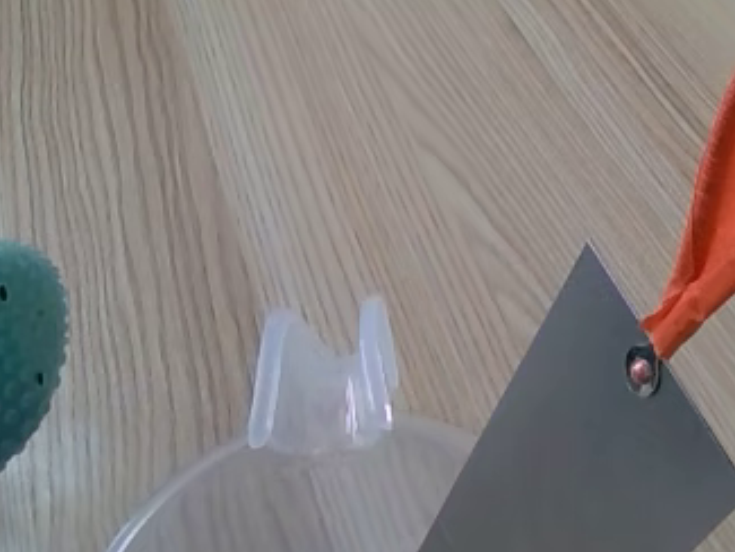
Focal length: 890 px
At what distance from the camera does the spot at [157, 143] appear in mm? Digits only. 385
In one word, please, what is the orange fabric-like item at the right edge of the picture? Strap
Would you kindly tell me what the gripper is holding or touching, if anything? The gripper can't be clearly made out, and nothing is plainly seen being held.
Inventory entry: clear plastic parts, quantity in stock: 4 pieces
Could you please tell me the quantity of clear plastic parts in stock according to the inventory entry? The inventory entry lists 4 pieces in stock.
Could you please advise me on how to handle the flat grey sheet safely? Mind its pointed corners
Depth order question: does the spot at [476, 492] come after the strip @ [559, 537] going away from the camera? Yes.
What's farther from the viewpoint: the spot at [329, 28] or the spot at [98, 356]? spot at [329, 28]
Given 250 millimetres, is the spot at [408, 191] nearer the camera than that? No.
